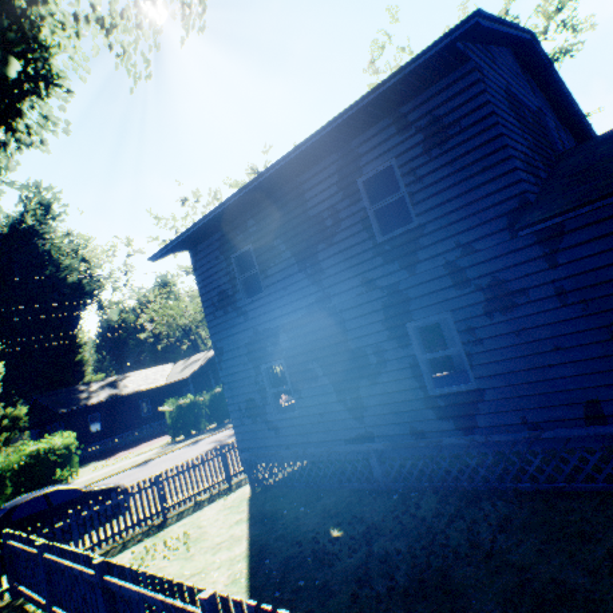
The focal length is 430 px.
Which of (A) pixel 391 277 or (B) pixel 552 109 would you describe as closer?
(A) pixel 391 277

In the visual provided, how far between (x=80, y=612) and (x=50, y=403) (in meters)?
35.9

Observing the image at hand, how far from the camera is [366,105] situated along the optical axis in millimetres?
8330

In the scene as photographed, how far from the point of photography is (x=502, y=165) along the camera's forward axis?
802 cm

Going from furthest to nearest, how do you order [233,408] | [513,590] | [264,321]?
[233,408], [264,321], [513,590]

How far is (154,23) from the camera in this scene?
11.2m

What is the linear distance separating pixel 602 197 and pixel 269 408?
963 cm

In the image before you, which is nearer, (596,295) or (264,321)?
(596,295)

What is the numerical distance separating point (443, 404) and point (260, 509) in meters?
5.70

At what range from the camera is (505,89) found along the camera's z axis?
9562mm

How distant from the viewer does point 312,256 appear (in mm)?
11142

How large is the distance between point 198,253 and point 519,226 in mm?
10285

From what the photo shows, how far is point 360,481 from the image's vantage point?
11.7m

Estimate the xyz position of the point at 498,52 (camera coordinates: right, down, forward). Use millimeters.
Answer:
(4700, -6283, 10496)

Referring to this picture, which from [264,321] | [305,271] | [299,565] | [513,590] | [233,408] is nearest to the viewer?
[513,590]

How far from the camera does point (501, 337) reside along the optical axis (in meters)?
8.45

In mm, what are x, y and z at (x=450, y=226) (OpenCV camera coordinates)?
(2869, -1640, 8774)

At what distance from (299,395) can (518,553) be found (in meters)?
6.36

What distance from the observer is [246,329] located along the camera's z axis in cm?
1312

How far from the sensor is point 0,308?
44.8 metres

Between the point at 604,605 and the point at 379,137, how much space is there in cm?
847

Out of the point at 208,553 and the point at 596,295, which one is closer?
the point at 596,295

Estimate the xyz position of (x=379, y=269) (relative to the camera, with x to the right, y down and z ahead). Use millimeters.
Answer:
(1638, -880, 9934)
